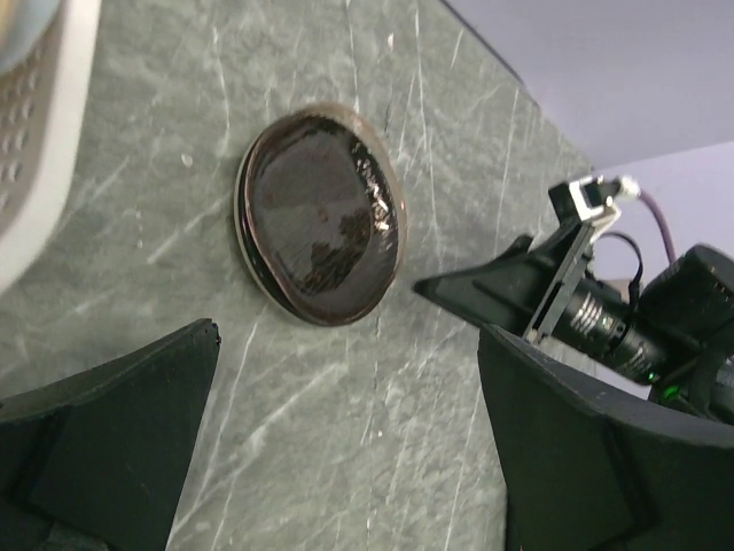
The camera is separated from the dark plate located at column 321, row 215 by 324 millimeters.
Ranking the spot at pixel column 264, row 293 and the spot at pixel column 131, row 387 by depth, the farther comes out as the spot at pixel column 264, row 293.
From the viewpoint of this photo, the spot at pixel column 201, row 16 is 281 millimeters away.
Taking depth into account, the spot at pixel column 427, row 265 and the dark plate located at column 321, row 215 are 153 millimeters apart.
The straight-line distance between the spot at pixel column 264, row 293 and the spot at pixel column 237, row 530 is 149 millimeters.
